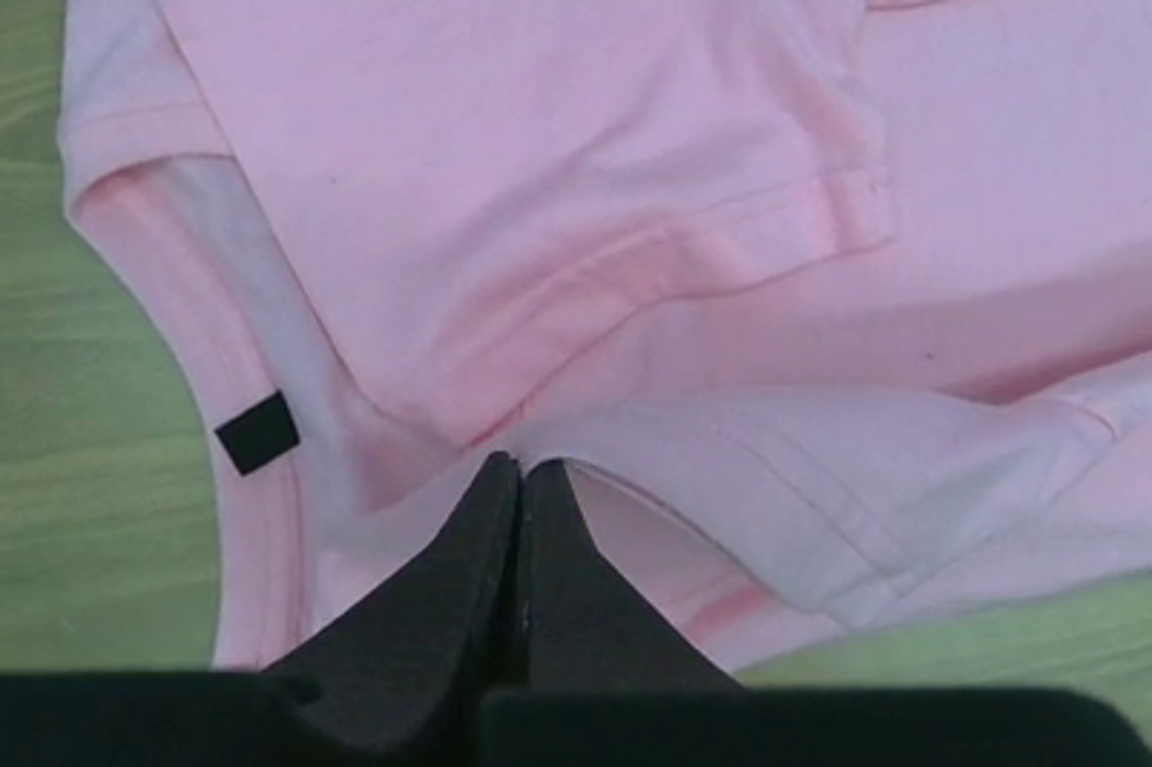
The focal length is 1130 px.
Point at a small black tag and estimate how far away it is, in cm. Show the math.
Location: (259, 435)
Endpoints: (229, 453), (291, 417)
Size in pixels = √((291 − 229)² + (453 − 417)²) = 72 px
Physical size ≈ 2.0 cm
Depth = focal length × physical size / size in pixels = 1130 × 2.0 / 72 = 31.4 cm
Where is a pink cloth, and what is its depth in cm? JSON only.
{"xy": [923, 153], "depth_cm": 33.0}
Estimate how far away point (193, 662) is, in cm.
32.2
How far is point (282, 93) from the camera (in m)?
0.312
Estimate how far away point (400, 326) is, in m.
0.315
